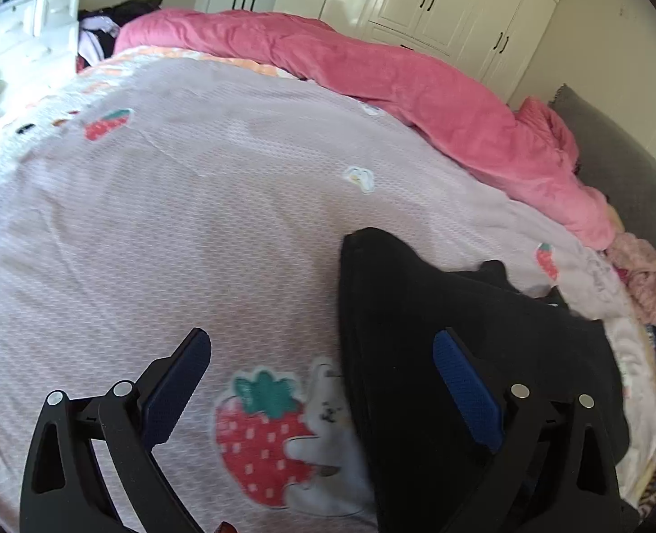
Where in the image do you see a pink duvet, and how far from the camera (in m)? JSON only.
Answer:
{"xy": [411, 87], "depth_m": 0.395}

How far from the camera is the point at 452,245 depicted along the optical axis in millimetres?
252

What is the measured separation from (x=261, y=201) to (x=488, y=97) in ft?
1.525

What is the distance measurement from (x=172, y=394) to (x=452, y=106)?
51.2 cm

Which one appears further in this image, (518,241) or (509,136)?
(509,136)

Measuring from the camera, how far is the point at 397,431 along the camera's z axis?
0.120 metres

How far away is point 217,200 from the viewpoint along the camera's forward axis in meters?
0.183

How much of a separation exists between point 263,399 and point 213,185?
153mm

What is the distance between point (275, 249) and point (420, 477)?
0.532ft

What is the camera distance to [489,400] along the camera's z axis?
0.213ft

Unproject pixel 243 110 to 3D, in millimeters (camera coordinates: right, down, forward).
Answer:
(-94, -174, 265)

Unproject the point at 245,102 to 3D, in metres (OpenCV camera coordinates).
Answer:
(-0.097, -0.195, 0.278)

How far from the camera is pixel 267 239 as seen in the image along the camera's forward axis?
7.14 inches

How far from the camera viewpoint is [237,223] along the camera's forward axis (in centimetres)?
17.9

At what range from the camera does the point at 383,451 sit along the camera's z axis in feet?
0.370

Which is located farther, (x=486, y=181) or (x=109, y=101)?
(x=486, y=181)

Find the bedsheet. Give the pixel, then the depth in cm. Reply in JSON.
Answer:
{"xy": [186, 240], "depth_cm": 15.8}

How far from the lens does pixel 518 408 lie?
2.21 inches

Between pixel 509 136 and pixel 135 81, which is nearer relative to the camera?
pixel 135 81

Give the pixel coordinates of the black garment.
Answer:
(459, 328)
